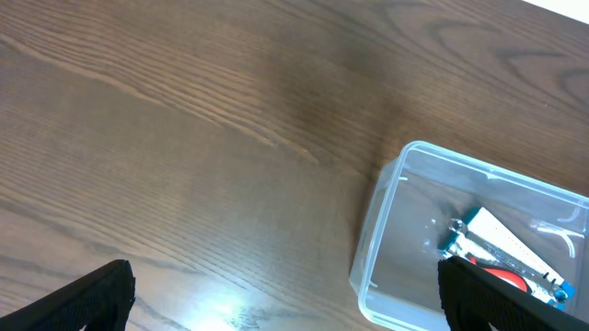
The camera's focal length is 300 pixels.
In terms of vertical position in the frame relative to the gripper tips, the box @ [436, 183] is further up.
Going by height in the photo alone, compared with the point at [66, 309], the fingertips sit higher.
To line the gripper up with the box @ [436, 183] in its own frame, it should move 7.4 in to the right and 4.9 in down.
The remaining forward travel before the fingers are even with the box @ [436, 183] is 10.9 in.
